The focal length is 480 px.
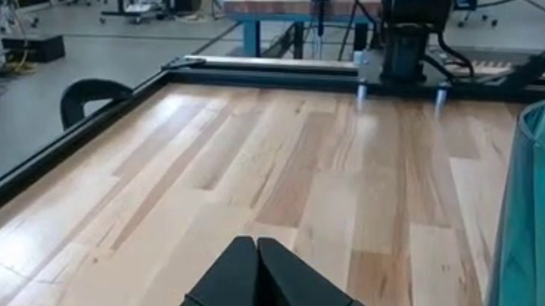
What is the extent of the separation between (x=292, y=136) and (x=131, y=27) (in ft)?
17.363

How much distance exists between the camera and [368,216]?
0.429 m

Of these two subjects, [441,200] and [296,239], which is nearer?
[296,239]

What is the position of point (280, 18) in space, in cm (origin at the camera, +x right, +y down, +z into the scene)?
(2.4, -50.7, 184.6)

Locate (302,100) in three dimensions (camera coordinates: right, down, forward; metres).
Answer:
(0.042, -0.076, 0.717)

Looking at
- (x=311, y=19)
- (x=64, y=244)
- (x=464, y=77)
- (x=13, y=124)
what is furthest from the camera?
(x=13, y=124)

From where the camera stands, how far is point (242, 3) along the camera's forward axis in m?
1.867

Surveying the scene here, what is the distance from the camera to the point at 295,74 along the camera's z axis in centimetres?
81.2

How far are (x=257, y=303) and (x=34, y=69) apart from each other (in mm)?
4904

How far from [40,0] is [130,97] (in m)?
5.359

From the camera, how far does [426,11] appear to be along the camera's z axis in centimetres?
68.4

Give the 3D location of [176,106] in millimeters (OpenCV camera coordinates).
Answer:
(-144, -68, 699)

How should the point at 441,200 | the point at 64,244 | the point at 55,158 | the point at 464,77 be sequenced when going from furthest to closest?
the point at 464,77
the point at 55,158
the point at 441,200
the point at 64,244

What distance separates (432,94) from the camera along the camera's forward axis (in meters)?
0.718

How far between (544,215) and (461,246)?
0.237 m

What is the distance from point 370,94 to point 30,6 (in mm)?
5429

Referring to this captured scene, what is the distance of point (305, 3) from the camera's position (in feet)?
5.986

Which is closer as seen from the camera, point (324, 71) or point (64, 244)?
point (64, 244)

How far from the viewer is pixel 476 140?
0.586 meters

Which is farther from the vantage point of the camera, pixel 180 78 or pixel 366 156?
pixel 180 78

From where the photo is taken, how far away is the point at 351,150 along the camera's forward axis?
1.830ft

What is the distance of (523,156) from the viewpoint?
17.7 cm

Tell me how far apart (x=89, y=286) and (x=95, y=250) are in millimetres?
44
